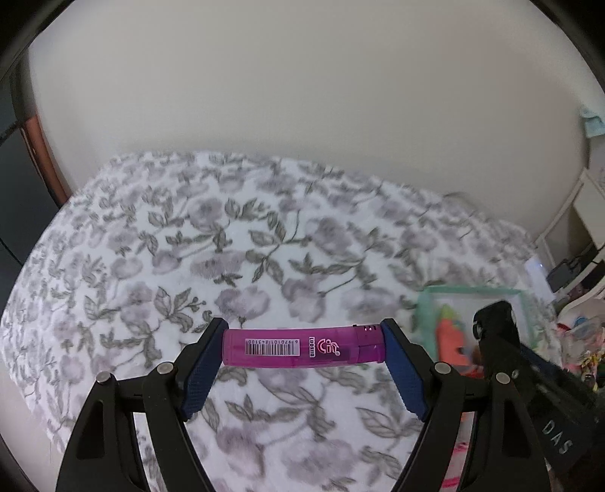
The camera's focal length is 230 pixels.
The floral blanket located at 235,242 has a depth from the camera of three hundred twenty-seven millimetres.
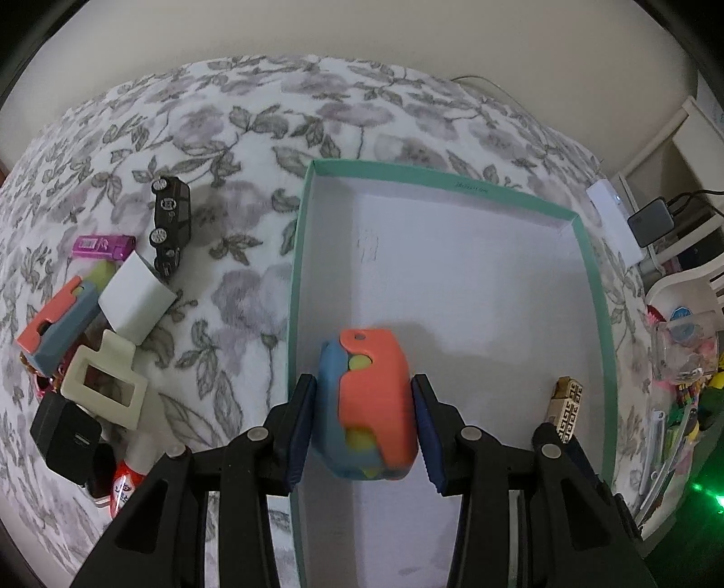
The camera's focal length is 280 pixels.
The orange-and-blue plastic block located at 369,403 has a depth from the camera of one hundred millimetres.
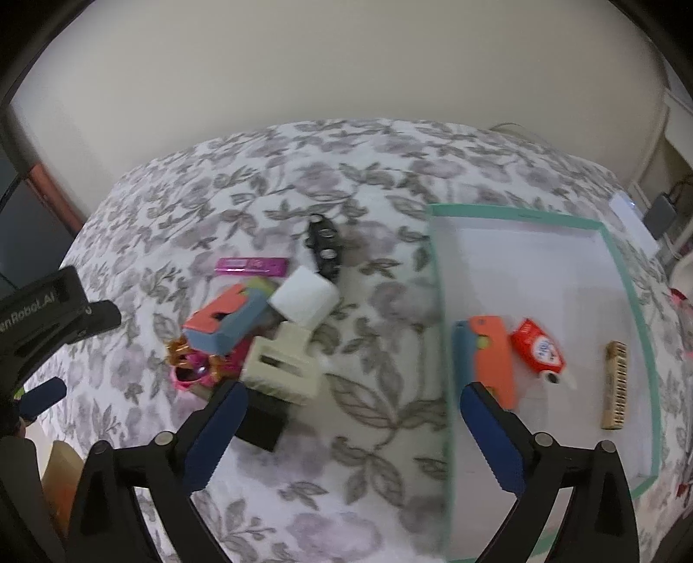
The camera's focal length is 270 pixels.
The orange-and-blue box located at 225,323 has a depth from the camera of one hundred sixty millimetres.
